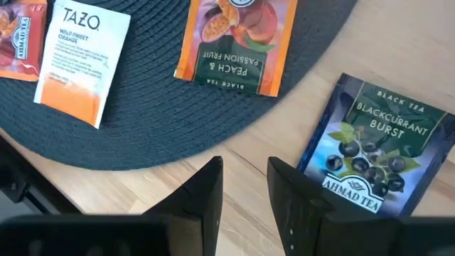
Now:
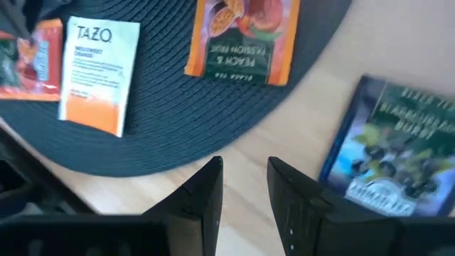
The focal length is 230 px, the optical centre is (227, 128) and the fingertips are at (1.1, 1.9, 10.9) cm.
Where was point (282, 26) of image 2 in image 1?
[275, 39]
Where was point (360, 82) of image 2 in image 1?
[339, 79]
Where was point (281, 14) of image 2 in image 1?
[275, 27]
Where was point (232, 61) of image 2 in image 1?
[224, 68]
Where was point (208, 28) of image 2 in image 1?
[201, 32]
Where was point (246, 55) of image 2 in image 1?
[238, 64]
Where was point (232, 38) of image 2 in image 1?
[226, 45]
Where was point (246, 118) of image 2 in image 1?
[228, 125]
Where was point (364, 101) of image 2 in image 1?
[341, 97]
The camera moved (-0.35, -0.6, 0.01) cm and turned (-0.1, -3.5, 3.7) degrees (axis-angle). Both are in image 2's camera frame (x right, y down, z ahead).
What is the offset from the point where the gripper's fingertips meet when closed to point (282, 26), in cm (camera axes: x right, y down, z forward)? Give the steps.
In image 1: (275, 39)
Lens distortion: small
Without the rotation = (275, 39) rotated by (0.1, 3.5, -3.7) degrees = (284, 34)
Shift in y = 34 - 26 = 8 px, too small to triangulate
Estimated depth ≈ 13.1 cm
Right of the camera = (x - centre x) * depth / focal length = (282 - 227) * 13.1 / 230 = 3.1 cm
Down from the camera = (y - centre y) * depth / focal length = (26 - 128) * 13.1 / 230 = -5.8 cm
From the fingertips = (right, down, depth) - fingertips = (3.1, -5.8, 13.1) - (1.1, 1.9, 10.9) = (2.0, -7.7, 2.2) cm
Is that point where the fingertips would close? no
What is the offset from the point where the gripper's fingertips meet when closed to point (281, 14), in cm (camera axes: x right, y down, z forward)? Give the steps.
In image 1: (275, 27)
Lens distortion: small
Without the rotation = (275, 27) rotated by (0.1, 3.5, -3.7) degrees = (283, 22)
Shift in y = 22 - 14 = 8 px, too small to triangulate
Estimated depth ≈ 13.0 cm
Right of the camera = (x - centre x) * depth / focal length = (281 - 227) * 13.0 / 230 = 3.1 cm
Down from the camera = (y - centre y) * depth / focal length = (14 - 128) * 13.0 / 230 = -6.4 cm
From the fingertips = (right, down, depth) - fingertips = (3.1, -6.4, 13.0) - (1.1, 1.9, 10.9) = (2.0, -8.3, 2.1) cm
Is that point where the fingertips would close? no
